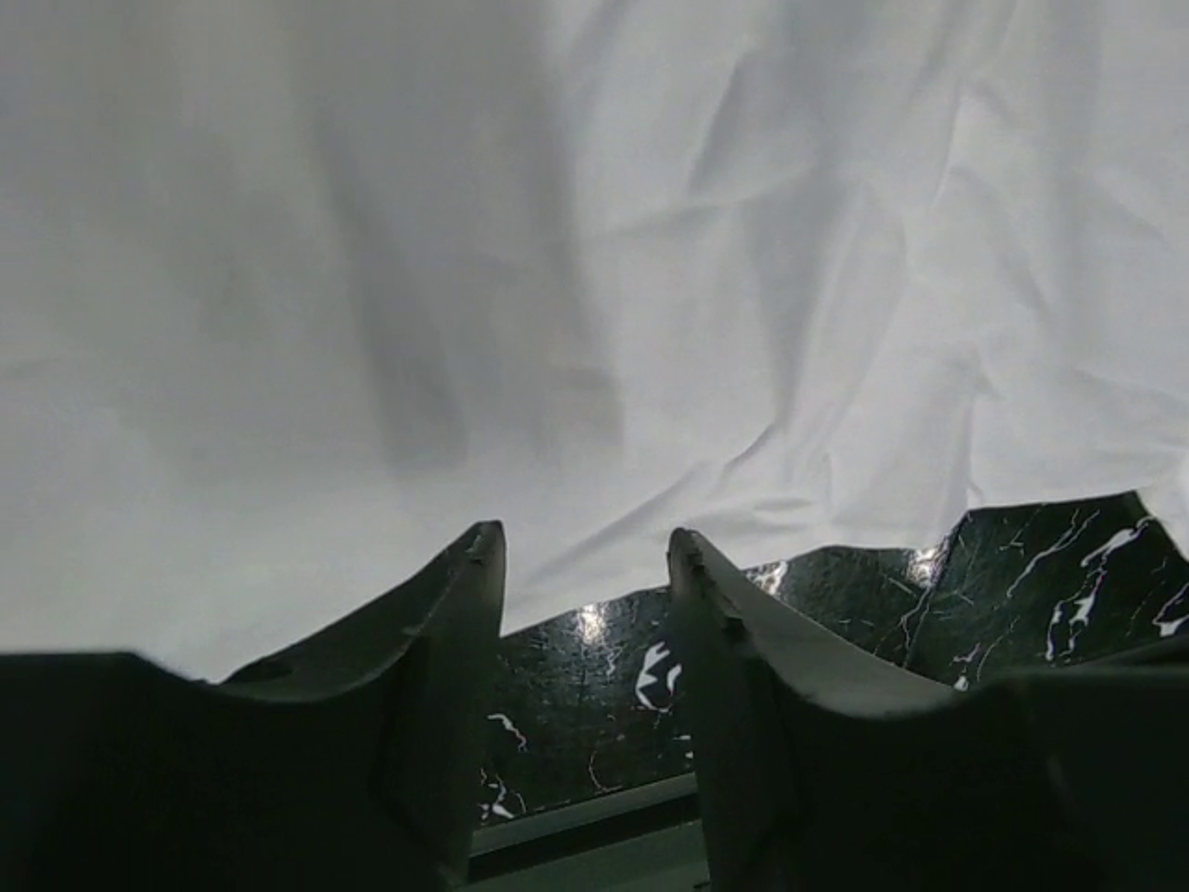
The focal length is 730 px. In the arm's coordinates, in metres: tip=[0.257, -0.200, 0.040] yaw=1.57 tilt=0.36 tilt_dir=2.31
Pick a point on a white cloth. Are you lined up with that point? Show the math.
White cloth: at (786, 277)
Going straight down, the gripper lands at: (555, 461)
Gap right in the image: about 0.053 m
Gap up in the image: about 0.041 m
Image right, in the arm's axes = (cos(yaw), sin(yaw)) = (cos(1.57), sin(1.57)) = (0.001, 1.000)
Image up, in the arm's axes = (-sin(yaw), cos(yaw)) = (-1.000, 0.001)
Move = gap right * image right + gap up * image up = 0.053 * (0.001, 1.000) + 0.041 * (-1.000, 0.001) = (-0.041, 0.053) m
New position = tip + move = (0.257, -0.200) + (-0.041, 0.053) = (0.216, -0.147) m
Length of the move = sqrt((-0.041)^2 + 0.053^2) = 0.067 m
Lined up (within 0.02 m)? 0.067 >= 0.02, so no
